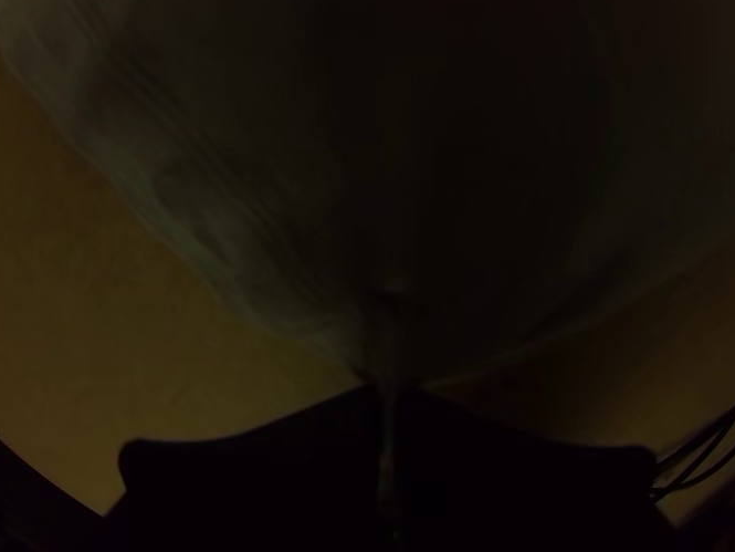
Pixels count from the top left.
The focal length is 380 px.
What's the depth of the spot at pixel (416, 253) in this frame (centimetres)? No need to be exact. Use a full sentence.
The estimated depth of the spot at pixel (416, 253) from the camera is 8 centimeters.
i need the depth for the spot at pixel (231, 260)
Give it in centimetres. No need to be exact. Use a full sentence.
Along the camera's viewing axis, the spot at pixel (231, 260) is 8 centimeters out.
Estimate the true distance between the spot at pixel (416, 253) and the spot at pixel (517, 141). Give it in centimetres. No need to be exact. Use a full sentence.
distance from the spot at pixel (416, 253) to the spot at pixel (517, 141) is roughly 3 centimeters
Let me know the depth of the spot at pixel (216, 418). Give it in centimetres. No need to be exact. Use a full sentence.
The distance between the lens and the spot at pixel (216, 418) is 12 centimeters.
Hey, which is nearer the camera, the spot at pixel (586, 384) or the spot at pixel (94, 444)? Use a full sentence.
Between the spot at pixel (586, 384) and the spot at pixel (94, 444), the lens is nearest to the spot at pixel (586, 384).
